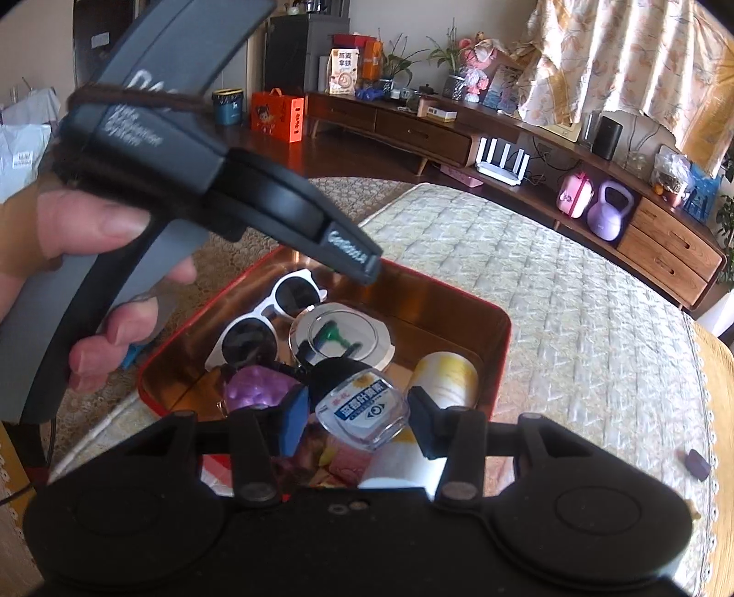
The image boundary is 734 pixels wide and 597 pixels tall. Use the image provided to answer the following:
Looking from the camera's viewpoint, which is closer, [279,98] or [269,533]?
[269,533]

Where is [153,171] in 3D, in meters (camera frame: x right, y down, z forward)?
(-0.057, -0.039, 0.076)

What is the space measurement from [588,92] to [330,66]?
146.0 centimetres

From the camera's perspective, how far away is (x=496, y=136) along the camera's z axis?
4.783ft

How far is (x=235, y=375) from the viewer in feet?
0.595

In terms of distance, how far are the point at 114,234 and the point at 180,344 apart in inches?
4.73

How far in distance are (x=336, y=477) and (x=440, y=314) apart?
0.477 feet

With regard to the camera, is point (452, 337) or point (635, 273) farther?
point (635, 273)

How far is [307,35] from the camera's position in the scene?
62.53 inches

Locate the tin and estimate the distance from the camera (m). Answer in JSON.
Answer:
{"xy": [503, 322], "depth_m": 0.227}

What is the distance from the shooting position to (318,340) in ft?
0.758

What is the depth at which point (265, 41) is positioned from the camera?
1.926 meters

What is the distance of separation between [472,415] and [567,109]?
1752 mm

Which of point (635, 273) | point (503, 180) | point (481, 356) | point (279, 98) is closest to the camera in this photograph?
point (481, 356)

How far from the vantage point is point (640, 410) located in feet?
0.807

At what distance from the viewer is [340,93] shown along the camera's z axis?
1.804 meters

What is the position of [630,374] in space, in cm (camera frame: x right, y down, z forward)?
(29.0, 6.5, 27.8)

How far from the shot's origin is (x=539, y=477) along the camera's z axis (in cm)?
5.5
